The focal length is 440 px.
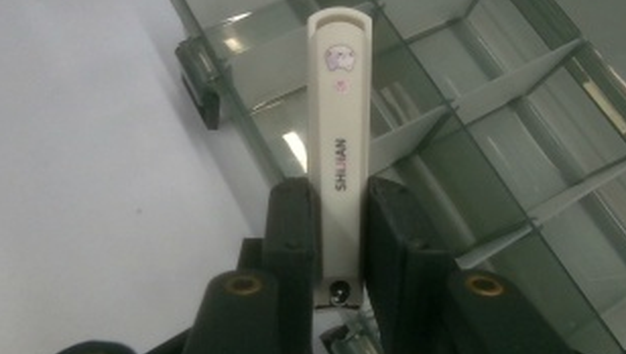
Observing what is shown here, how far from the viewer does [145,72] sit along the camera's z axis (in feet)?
0.623

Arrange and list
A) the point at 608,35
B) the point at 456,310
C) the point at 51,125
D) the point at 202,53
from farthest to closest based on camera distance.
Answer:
the point at 608,35, the point at 51,125, the point at 202,53, the point at 456,310

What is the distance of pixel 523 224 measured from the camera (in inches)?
5.81

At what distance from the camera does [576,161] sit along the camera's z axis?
0.200 meters

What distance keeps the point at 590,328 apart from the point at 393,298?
105mm

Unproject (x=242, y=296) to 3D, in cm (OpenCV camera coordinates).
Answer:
(-1.1, 1.8, 6.5)

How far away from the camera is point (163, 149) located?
17.9 cm

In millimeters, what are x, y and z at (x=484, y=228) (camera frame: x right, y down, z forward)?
(65, 20, 170)

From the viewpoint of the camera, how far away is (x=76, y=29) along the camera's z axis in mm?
193

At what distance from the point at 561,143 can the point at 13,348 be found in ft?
0.774

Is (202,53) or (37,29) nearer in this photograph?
(202,53)

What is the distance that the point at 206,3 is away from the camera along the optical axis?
183mm

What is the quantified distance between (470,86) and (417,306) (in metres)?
0.159

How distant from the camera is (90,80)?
18.6cm

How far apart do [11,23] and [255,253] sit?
18.3 centimetres

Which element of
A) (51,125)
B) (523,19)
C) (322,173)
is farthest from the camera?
(523,19)

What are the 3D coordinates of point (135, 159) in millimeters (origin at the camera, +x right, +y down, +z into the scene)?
(-72, -7, 177)

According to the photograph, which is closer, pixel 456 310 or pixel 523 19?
pixel 456 310

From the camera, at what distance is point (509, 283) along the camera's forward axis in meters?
0.069

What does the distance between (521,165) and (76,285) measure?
7.42 inches

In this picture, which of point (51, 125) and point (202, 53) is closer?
point (202, 53)

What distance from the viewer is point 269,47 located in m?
0.156

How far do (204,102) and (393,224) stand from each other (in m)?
0.108
